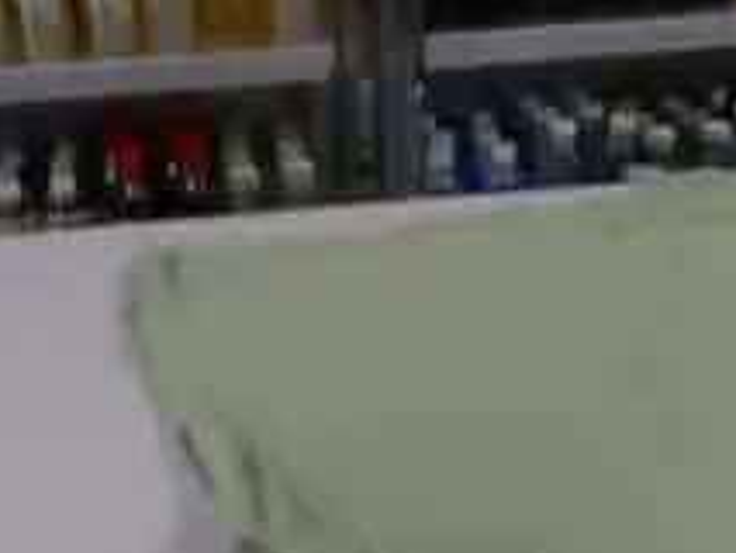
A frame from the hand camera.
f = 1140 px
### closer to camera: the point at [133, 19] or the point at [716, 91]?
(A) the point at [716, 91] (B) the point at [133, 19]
(B) the point at [133, 19]

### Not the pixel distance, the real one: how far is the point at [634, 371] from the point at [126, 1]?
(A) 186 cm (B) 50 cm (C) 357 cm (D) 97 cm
(D) 97 cm

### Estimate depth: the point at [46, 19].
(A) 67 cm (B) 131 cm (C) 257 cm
(B) 131 cm

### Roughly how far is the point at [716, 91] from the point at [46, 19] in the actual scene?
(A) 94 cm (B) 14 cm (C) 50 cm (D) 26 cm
(A) 94 cm

